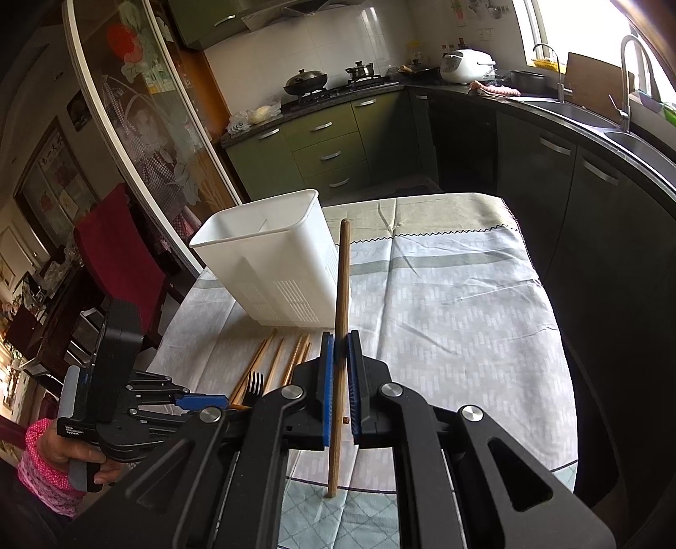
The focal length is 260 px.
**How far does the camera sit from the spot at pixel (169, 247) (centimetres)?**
123.2 centimetres

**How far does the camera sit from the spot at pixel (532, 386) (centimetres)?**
18.8 centimetres

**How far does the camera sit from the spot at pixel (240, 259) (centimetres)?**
24.3 centimetres

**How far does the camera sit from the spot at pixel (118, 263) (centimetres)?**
81.5 centimetres

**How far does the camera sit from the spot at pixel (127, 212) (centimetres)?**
91.3 centimetres

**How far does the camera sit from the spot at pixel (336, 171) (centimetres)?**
171.2 centimetres

